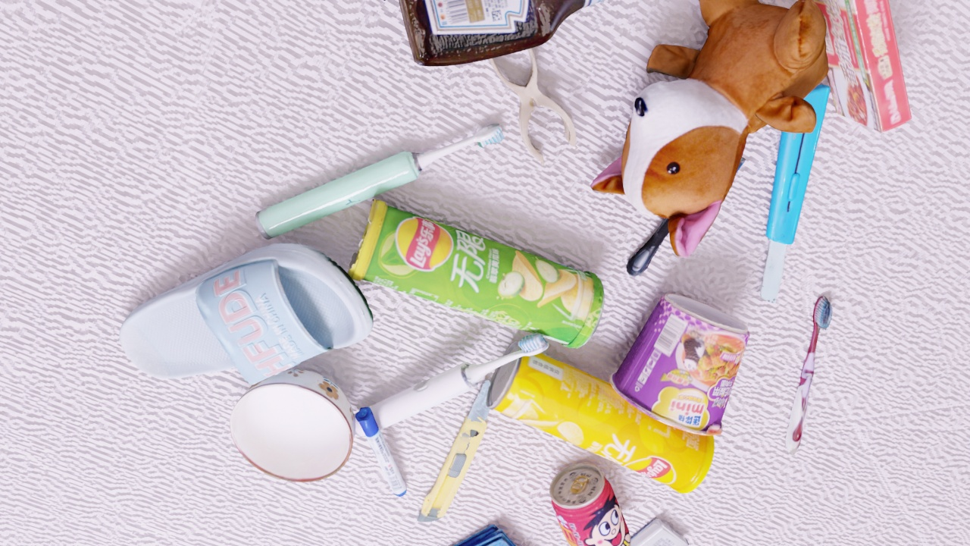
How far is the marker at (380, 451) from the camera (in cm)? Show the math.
Opposite edges: (360, 408), (403, 495)
Real size across the line of sight: about 9.6 cm
Apparent size = sqrt((403 - 360)^2 + (495 - 408)^2) = 97 px
Focal length: about 700 px
Depth = focal length * real size / apparent size = 700 * 9.6 / 97 = 69.3 cm
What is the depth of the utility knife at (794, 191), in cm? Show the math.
Opposite edges: (815, 88), (763, 300)
Real size across the line of sight: about 19.7 cm
Apparent size = sqrt((815 - 763)^2 + (300 - 88)^2) = 218 px
Depth = focal length * real size / apparent size = 700 * 19.7 / 218 = 63.3 cm
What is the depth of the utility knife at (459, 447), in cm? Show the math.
Opposite edges: (490, 383), (422, 522)
Real size across the line of sight: about 16.2 cm
Apparent size = sqrt((490 - 422)^2 + (522 - 383)^2) = 155 px
Depth = focal length * real size / apparent size = 700 * 16.2 / 155 = 73.2 cm
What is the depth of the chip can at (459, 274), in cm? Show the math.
Opposite edges: (362, 237), (600, 319)
Real size across the line of sight: about 22.0 cm
Apparent size = sqrt((600 - 362)^2 + (319 - 237)^2) = 252 px
Depth = focal length * real size / apparent size = 700 * 22.0 / 252 = 61.1 cm
